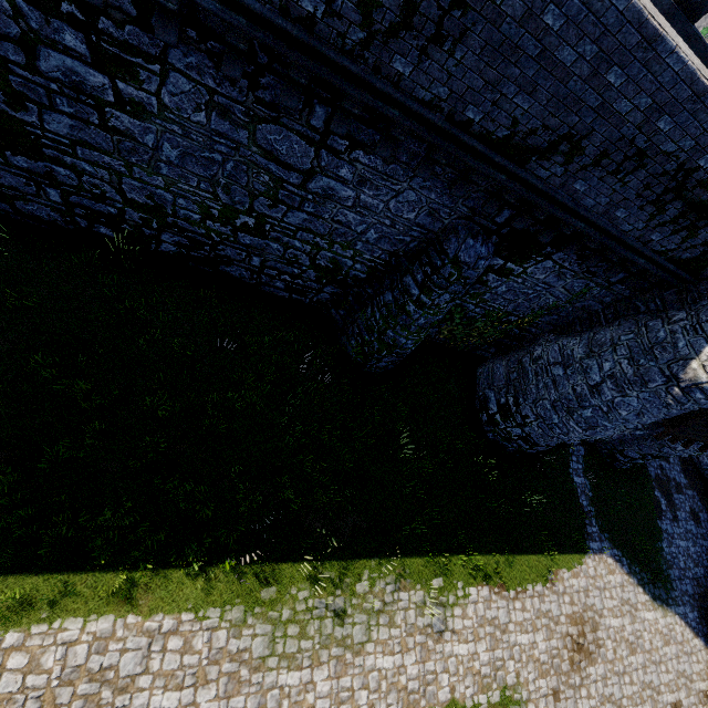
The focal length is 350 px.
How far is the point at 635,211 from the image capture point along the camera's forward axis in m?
7.96

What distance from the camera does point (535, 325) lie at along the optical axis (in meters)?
13.9

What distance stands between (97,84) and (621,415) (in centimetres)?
1551

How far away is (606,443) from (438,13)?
66.3 ft

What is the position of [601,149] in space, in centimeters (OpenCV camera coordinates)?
(465, -384, 665)

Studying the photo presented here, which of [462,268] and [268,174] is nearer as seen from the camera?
[268,174]

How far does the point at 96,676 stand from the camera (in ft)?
23.7

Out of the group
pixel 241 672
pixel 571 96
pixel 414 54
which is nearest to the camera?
pixel 414 54

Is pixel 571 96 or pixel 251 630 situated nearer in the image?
pixel 571 96

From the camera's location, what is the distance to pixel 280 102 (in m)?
6.36

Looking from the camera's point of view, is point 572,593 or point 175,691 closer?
point 175,691

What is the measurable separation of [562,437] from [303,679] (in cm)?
1115

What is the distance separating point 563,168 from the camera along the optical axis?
7.04 meters

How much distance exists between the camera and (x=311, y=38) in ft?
17.0

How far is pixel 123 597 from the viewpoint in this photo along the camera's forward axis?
785 centimetres

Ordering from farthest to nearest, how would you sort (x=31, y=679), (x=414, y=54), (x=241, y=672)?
(x=241, y=672) → (x=31, y=679) → (x=414, y=54)

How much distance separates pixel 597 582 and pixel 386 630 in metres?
10.5

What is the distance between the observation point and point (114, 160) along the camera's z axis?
7816 mm

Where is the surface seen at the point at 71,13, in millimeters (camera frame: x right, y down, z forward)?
(-4363, -5251, 5465)

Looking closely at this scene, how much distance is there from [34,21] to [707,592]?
107ft

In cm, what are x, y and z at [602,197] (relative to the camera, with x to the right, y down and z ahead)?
(536, -338, 764)

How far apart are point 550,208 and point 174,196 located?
8905 millimetres

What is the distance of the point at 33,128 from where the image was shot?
7.20 metres
